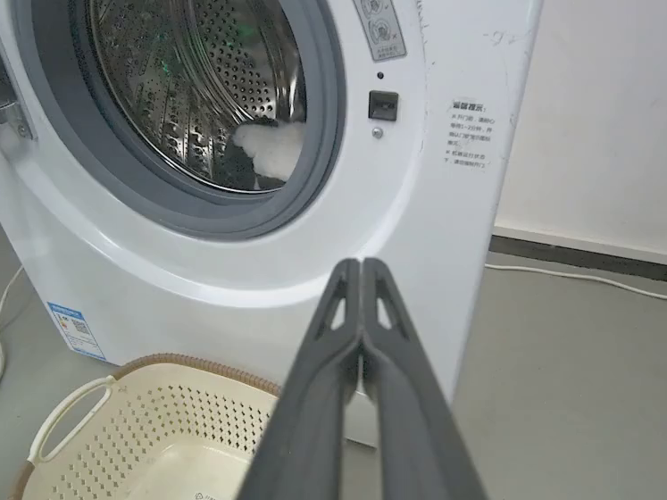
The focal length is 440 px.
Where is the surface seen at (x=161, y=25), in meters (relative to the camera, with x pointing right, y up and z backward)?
(-0.238, 0.311, -0.603)

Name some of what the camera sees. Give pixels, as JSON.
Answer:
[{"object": "white cable", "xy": [639, 289]}]

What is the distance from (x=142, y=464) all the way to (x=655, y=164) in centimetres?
95.3

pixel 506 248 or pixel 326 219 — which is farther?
pixel 506 248

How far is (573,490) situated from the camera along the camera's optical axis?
0.55 m

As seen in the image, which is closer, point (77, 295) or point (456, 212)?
point (456, 212)

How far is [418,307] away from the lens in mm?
410

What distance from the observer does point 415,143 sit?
1.105 feet

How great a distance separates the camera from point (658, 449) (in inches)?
23.19

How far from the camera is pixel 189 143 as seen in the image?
2.055 ft

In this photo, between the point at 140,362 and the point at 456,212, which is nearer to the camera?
the point at 456,212

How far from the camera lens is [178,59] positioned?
25.54 inches

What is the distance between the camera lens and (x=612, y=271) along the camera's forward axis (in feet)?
2.86

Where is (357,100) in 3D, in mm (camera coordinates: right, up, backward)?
(19, 118, -341)

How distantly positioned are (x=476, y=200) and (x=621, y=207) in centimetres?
65.1

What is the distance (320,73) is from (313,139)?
5.5 centimetres

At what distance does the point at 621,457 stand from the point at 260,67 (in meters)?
0.81

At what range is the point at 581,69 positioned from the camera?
713mm
